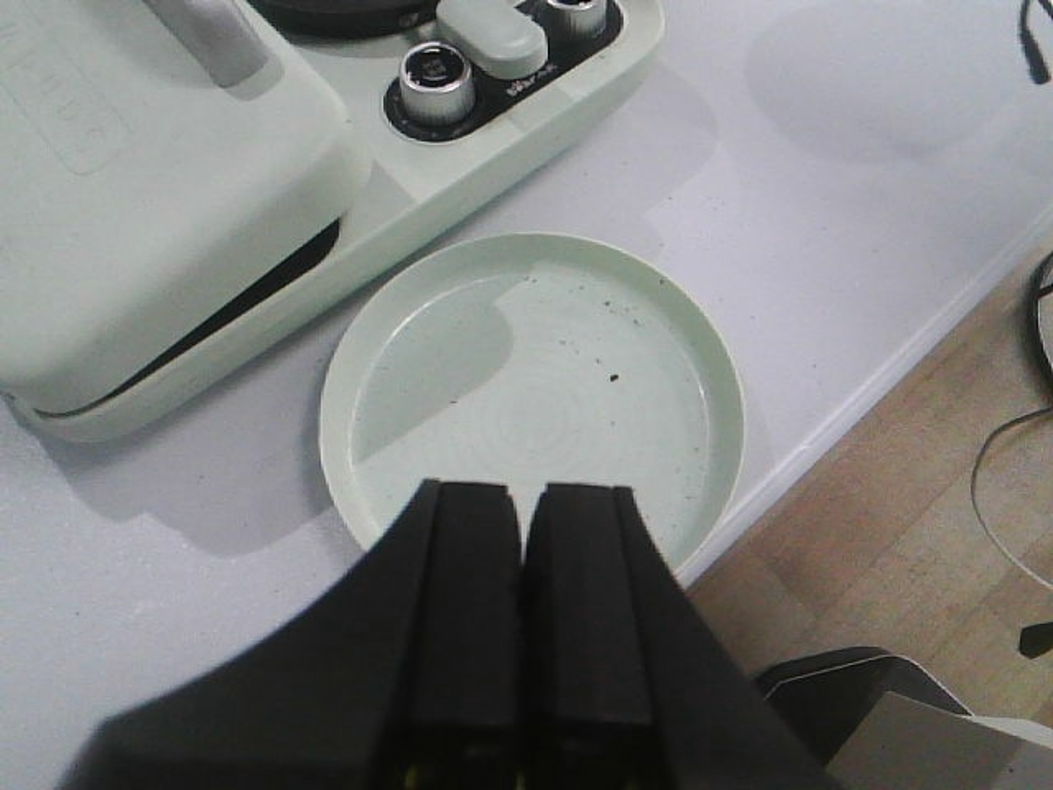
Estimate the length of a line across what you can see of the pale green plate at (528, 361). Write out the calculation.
Real span ~ 18.5 cm
Opposite edges: (326, 382), (743, 410)
Span in pixels = sqrt((743 - 326)**2 + (410 - 382)**2) = 418 px
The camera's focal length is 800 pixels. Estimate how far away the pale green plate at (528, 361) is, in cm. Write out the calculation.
Distance = focal length * real span / span in pixels = 800 * 18.5 / 418 = 35.4 cm
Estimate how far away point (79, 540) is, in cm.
34.4
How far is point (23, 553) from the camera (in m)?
0.342
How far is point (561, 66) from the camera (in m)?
0.393
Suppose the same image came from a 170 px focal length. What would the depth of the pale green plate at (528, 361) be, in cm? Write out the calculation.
Distance = focal length * real span / span in pixels = 170 * 18.5 / 418 = 7.5 cm
